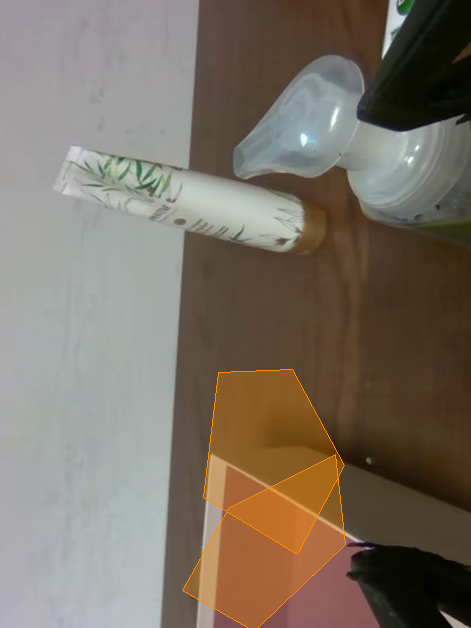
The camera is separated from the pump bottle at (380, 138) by 13.8 cm.
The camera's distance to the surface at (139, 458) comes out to 58.5 cm.
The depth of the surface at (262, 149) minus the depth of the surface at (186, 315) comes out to -44.6 cm.
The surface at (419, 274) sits 28.4 cm from the camera.
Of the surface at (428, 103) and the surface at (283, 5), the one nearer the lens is the surface at (428, 103).
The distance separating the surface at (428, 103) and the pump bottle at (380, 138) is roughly 5.4 cm.
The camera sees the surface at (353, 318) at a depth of 32.9 cm.
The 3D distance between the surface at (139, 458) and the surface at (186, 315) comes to 21.1 cm.
